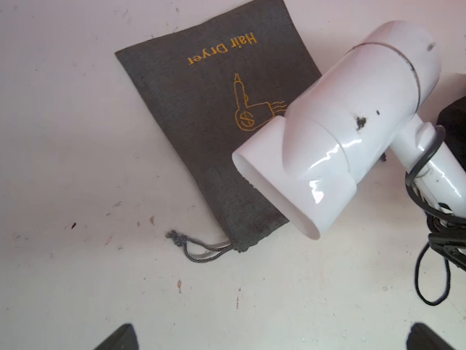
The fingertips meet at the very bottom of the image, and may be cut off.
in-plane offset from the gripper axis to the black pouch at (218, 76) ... left 58 mm, then up 48 mm
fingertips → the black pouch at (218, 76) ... 275 mm
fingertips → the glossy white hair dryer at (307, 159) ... 91 mm
